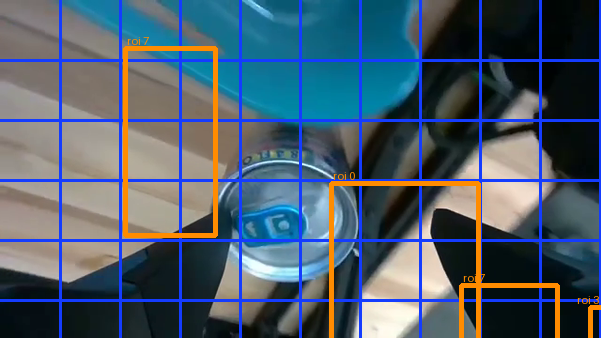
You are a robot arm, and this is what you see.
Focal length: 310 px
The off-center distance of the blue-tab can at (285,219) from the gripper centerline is 1.8 cm left.
